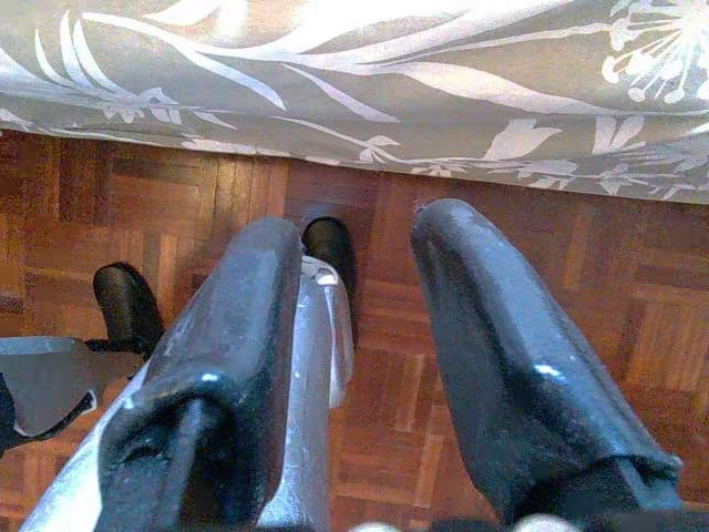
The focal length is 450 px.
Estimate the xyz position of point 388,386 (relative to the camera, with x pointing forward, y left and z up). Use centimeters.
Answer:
(70.3, -5.5, -19.9)

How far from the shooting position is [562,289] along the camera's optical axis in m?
0.665

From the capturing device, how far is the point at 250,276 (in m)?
0.066

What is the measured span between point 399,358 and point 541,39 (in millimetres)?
543

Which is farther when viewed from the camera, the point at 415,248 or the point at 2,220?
the point at 2,220

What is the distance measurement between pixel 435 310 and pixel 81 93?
0.906 feet

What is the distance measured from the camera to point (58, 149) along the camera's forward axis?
2.124 feet

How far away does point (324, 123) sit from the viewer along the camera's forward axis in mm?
310

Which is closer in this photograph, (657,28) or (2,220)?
(657,28)

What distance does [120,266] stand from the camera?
66.7 cm

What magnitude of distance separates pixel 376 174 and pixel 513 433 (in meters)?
0.586

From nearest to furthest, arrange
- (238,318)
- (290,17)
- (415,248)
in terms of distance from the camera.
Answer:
(238,318) < (415,248) < (290,17)

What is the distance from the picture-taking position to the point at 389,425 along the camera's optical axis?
71.6 cm

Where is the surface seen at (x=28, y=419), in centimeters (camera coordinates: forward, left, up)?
(38.4, 28.1, -13.8)

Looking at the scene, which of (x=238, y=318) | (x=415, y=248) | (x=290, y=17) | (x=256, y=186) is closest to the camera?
(x=238, y=318)

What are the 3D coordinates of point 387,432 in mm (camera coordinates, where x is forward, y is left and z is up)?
(719, -55, -279)

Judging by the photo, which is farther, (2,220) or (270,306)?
(2,220)

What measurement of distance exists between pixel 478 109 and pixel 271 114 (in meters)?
0.128

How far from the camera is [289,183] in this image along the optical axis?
640 mm

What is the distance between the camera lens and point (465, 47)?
220 mm

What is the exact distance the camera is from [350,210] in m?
0.643

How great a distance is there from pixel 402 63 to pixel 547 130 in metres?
0.126

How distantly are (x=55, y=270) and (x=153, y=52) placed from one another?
583 millimetres
